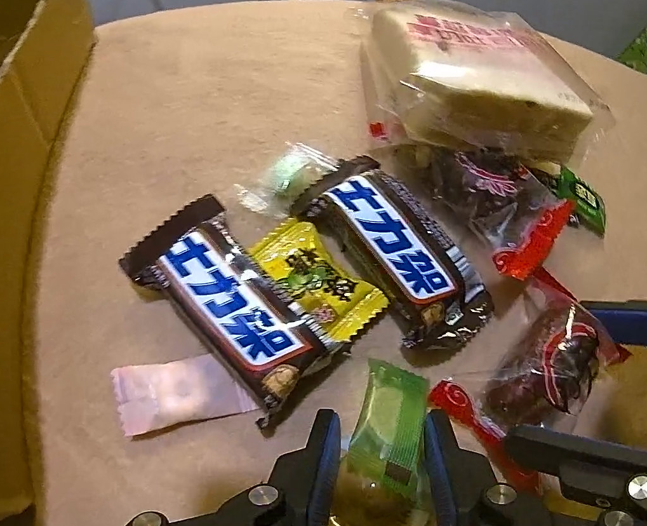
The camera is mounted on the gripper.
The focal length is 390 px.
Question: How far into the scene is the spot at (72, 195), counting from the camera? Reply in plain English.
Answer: The camera sees the spot at (72, 195) at a depth of 140 millimetres.

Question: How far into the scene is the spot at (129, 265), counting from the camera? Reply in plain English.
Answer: The camera sees the spot at (129, 265) at a depth of 122 millimetres.

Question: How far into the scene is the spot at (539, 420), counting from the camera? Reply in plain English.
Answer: The camera sees the spot at (539, 420) at a depth of 105 millimetres.

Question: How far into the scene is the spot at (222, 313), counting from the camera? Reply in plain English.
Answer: The camera sees the spot at (222, 313) at a depth of 115 millimetres.

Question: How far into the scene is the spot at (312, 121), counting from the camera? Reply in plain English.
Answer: The camera sees the spot at (312, 121) at a depth of 165 millimetres.

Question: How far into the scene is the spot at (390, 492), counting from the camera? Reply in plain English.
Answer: The camera sees the spot at (390, 492) at a depth of 96 millimetres.

